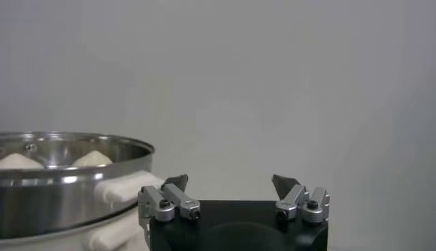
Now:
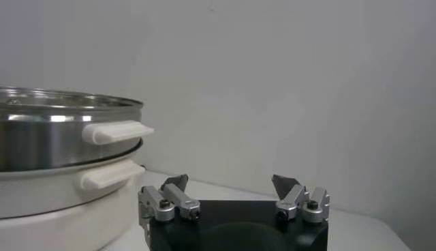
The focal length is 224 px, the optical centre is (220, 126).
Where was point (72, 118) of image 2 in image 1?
[84, 177]
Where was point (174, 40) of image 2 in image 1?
[185, 77]
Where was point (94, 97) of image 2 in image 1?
[106, 138]
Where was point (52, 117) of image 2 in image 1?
[64, 179]
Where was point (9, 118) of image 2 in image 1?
[22, 183]
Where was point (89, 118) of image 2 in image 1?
[101, 175]
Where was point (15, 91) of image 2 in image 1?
[31, 136]
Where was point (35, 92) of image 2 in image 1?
[50, 135]
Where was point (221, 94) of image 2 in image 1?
[231, 130]
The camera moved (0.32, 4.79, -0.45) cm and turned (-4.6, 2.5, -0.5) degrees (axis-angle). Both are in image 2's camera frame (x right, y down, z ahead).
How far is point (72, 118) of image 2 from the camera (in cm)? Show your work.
In image 1: (84, 177)
Lens distortion: small
Without the rotation = (84, 177) rotated by (4.6, -2.5, 0.5) degrees = (72, 158)
Parallax in y = 158 - 118 = 40 px
Pixels from centre = 158 - 126 = 32 px
Depth = (focal length * move down - pixels from centre * move ahead) / parallax = (224 * 4.79 - 32 * (-0.45)) / 40 = (1072.96 - (-14.4)) / 40 = 1087.36 / 40 = 27.2 cm
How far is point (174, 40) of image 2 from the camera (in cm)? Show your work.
In image 1: (185, 77)
Lens distortion: small
Without the rotation = (185, 77) rotated by (4.6, -2.5, 0.5) degrees = (175, 57)
Parallax in y = 57 - 40 = 17 px
Pixels from centre = 57 - 126 = -69 px
Depth = (focal length * move down - pixels from centre * move ahead) / parallax = (224 * 4.79 - (-69) * (-0.45)) / 17 = (1072.96 - 31.05) / 17 = 1041.91 / 17 = 61.3 cm
